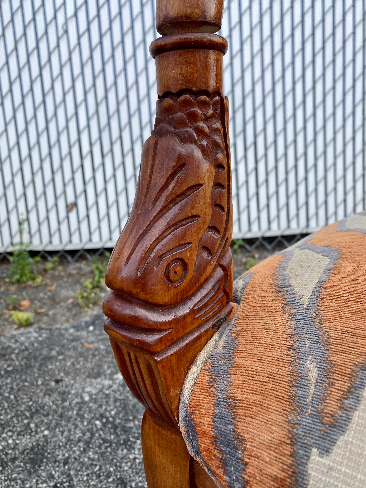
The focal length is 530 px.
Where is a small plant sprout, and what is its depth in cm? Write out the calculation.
Location: (21, 260)
Opposite edges: (21, 220), (22, 282)
Apparent size = √((22 − 21)² + (282 − 220)²) = 62 px
Physical size ≈ 18.0 cm
Distance = focal length × physical size ÷ apparent size = 530 × 18.0 ÷ 62 = 153.9 cm
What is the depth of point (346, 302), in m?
0.365
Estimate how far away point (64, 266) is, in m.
1.592
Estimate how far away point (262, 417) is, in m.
0.330
